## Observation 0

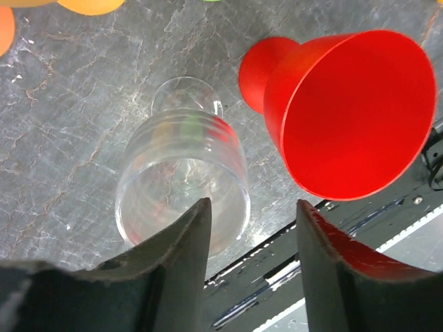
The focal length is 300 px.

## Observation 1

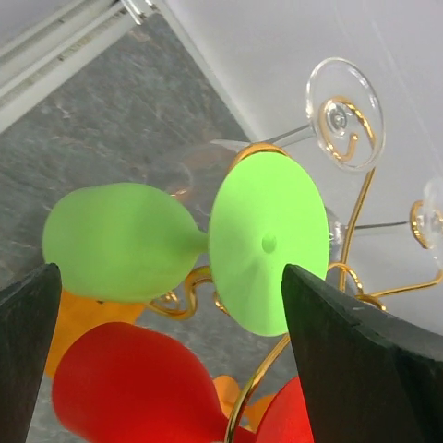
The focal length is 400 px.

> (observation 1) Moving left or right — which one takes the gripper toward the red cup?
Left.
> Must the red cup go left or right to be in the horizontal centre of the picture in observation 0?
Left.
